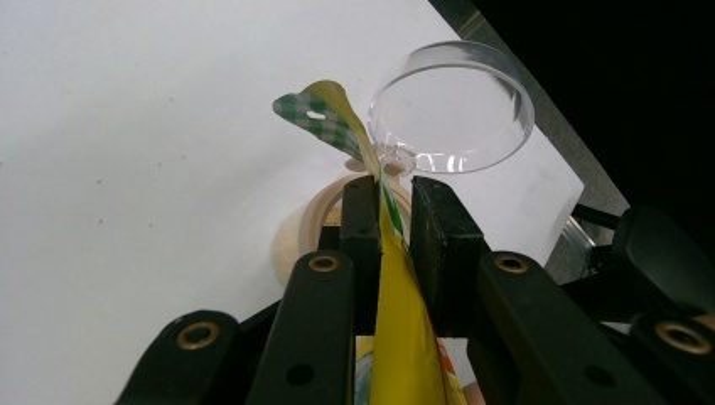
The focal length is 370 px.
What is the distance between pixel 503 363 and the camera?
6.9cm

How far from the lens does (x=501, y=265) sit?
73mm

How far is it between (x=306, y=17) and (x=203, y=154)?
16.2cm

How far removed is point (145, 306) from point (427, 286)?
220 mm

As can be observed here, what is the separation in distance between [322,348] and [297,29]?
33.0cm

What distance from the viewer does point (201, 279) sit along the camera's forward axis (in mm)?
254

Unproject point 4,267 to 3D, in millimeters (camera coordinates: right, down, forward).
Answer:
(-206, 38, 212)

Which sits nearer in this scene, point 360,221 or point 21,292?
point 360,221

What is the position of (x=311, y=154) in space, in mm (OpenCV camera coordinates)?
(-39, -41, 308)

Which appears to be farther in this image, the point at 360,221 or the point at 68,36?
the point at 68,36

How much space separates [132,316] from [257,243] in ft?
0.30

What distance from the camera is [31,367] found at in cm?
20.8

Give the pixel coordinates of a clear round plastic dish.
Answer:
(451, 110)

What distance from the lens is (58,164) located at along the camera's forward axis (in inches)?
9.17

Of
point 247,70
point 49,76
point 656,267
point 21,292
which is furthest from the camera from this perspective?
point 656,267

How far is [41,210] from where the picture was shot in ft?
0.74

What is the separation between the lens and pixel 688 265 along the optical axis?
14.87 inches

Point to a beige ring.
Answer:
(307, 221)

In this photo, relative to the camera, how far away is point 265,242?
0.911ft
